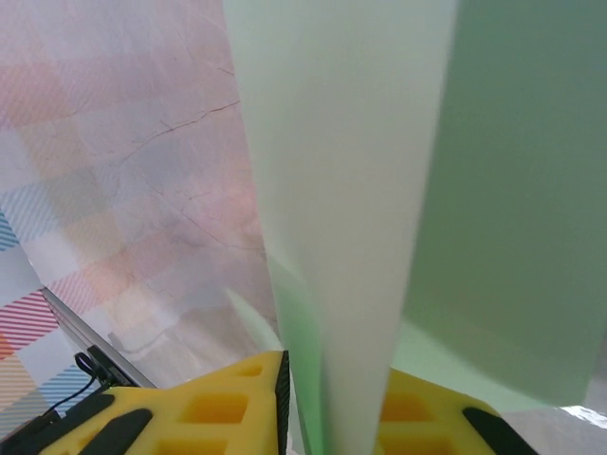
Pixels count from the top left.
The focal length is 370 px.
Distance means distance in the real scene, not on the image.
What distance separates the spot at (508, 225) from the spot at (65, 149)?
25.8 centimeters
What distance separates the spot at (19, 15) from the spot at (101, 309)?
27.6 centimeters
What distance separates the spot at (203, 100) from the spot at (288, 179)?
4.2 centimeters
